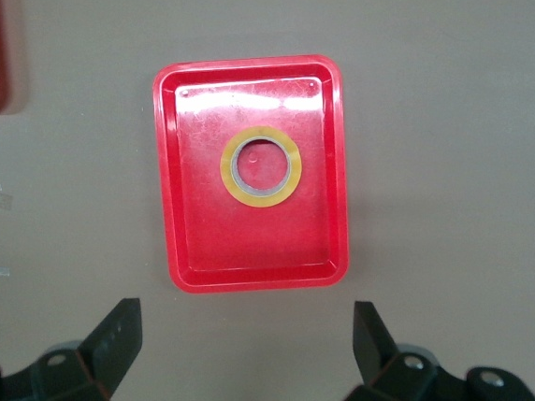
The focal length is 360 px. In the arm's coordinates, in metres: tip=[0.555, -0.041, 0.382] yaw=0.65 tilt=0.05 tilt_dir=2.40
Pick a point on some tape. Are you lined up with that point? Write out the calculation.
Tape: pixel (254, 197)
Going straight down, the gripper lands at: (266, 204)
Gap right in the image ≈ -0.016 m
Gap up in the image ≈ 0.010 m
Image right, in the arm's axes = (cos(yaw), sin(yaw)) = (cos(0.65), sin(0.65)) = (0.796, 0.605)
Image up, in the arm's axes = (-sin(yaw), cos(yaw)) = (-0.605, 0.796)
Move = gap right × image right + gap up × image up = -0.016 × (0.796, 0.605) + 0.010 × (-0.605, 0.796) = (-0.019, -0.002) m
Goal = tip + move = (0.555, -0.041) + (-0.019, -0.002) = (0.536, -0.043) m
Distance to move = √((-0.019)² + (-0.002)²) = 0.019 m
Lined up (within 0.02 m)? 0.019 < 0.02, so yes
